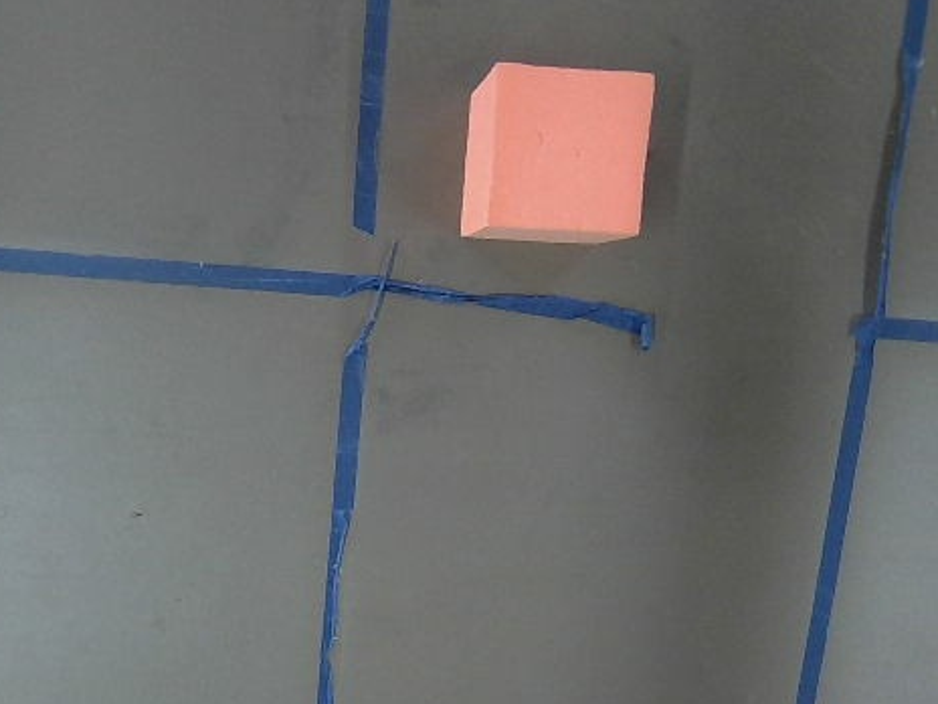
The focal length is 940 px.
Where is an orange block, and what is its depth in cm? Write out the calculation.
Pixel: (556, 134)
Edge pixels: (468, 148), (643, 161)
Size in the image = sqrt((643 - 468)^2 + (161 - 148)^2) = 175 px
True size: about 7.1 cm
Depth = focal length * true size / size in the image = 940 * 7.1 / 175 = 38.1 cm
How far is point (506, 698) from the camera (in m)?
0.461
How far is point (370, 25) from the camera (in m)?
0.398
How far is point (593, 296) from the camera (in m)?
0.427
